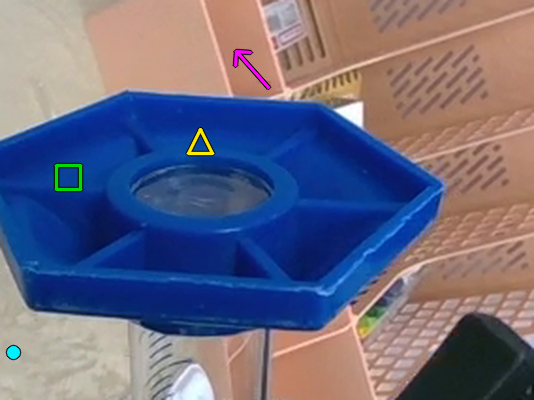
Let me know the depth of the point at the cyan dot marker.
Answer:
418 millimeters.
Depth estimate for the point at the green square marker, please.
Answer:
114 millimeters.
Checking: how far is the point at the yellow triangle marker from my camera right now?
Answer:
125 millimeters.
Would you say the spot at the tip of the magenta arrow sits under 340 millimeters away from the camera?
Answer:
No.
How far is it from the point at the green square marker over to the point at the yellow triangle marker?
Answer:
21 millimeters.
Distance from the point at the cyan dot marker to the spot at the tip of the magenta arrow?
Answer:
225 millimeters.
